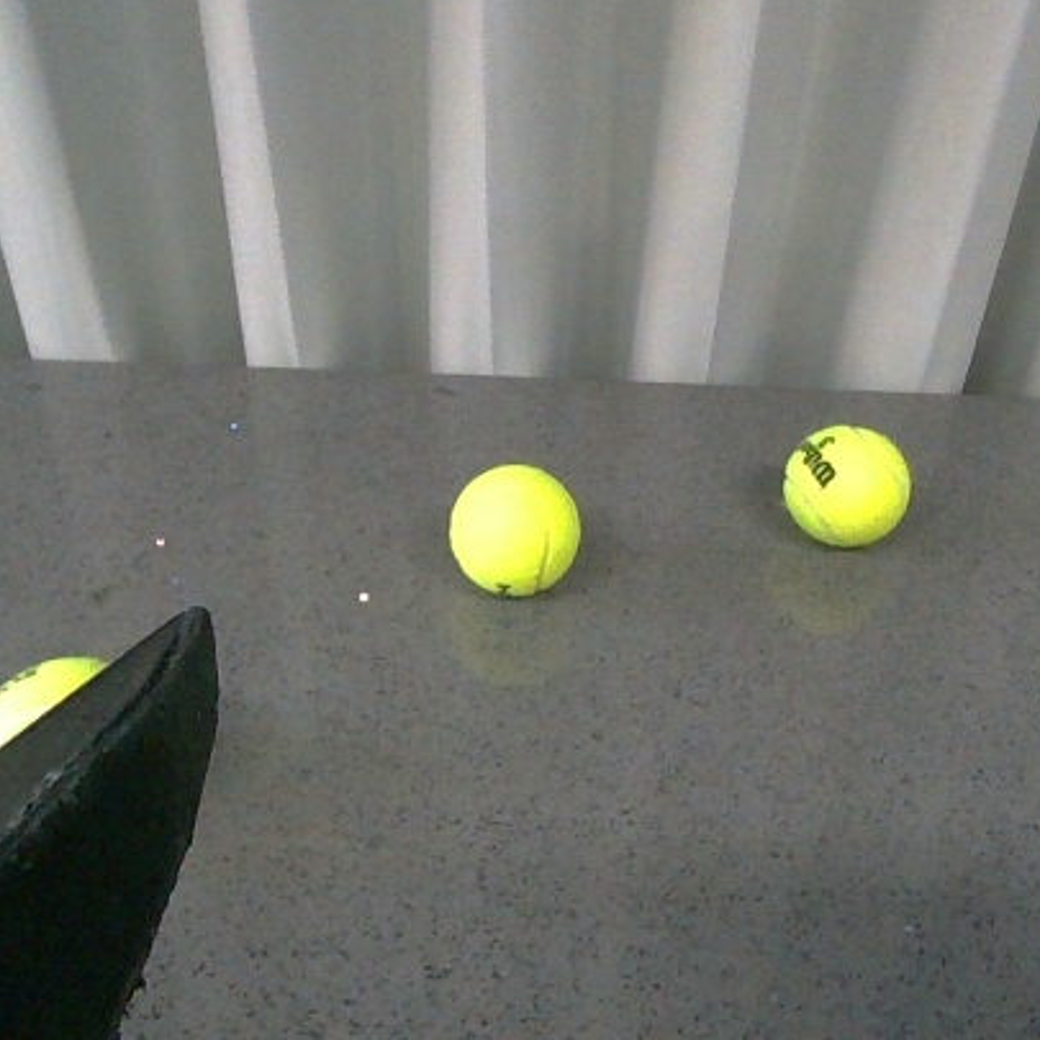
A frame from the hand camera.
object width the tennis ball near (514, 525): 65 mm
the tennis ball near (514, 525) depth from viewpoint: 507 mm
